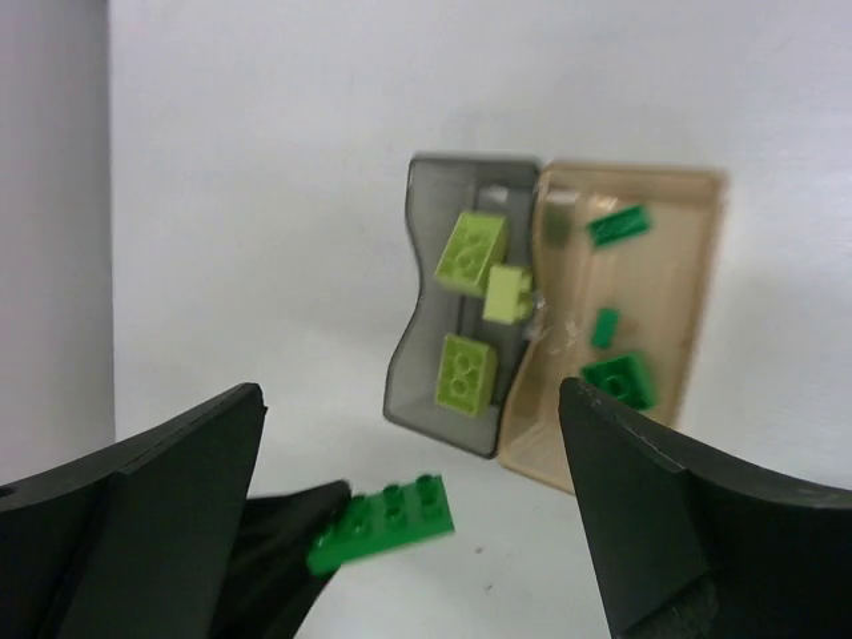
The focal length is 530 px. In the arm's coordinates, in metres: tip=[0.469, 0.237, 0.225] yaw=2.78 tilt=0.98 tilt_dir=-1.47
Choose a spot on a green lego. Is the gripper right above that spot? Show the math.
Green lego: at (409, 513)
Going straight down, the gripper lands at: (599, 344)
Offset right in the picture ≈ -0.045 m
Offset up in the picture ≈ -0.066 m
Picture right, in the arm's axes = (cos(yaw), sin(yaw)) = (cos(2.78), sin(2.78)) = (-0.935, 0.354)
Picture up, in the arm's axes = (-sin(yaw), cos(yaw)) = (-0.354, -0.935)
Move = offset right · picture right + offset up · picture up = -0.045 · (-0.935, 0.354) + (-0.066) · (-0.354, -0.935) = (0.065, 0.046) m
Target = tip + move = (0.469, 0.237) + (0.065, 0.046) = (0.534, 0.283) m
Length of the move = √(0.065² + 0.046²) = 0.080 m
Lined up (within 0.02 m)? 0.080 ≥ 0.02, so no
